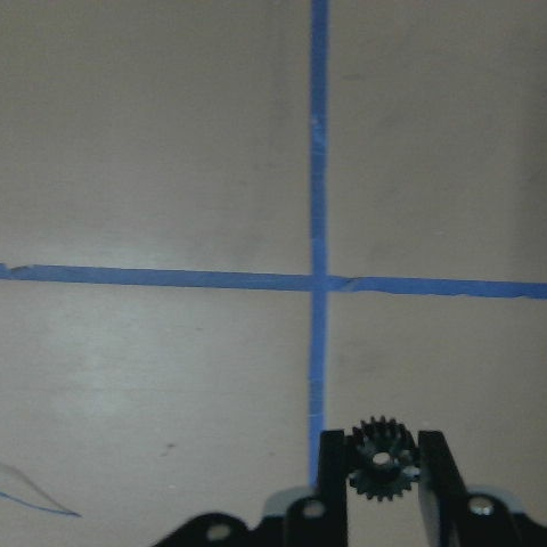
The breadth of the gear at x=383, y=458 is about 1.6 cm.
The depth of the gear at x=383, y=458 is 15.2 cm.
